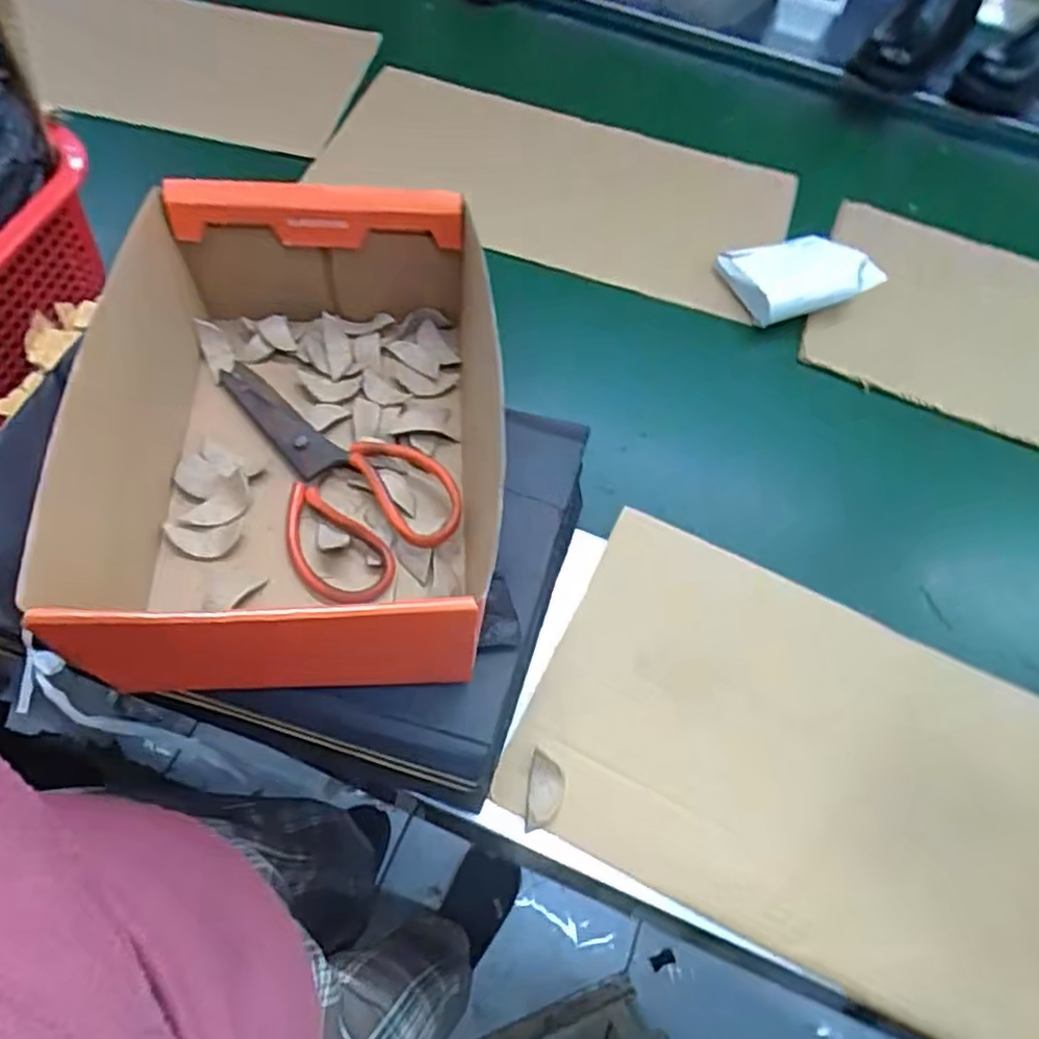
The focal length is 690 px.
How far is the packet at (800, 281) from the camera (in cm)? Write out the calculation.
Endpoints: (733, 295), (866, 254)
Real span ~ 14.5 cm
Apparent span = sqrt((866 - 733)**2 + (295 - 254)**2) = 139 px
Depth = focal length * real span / apparent span = 690 * 14.5 / 139 = 72.0 cm
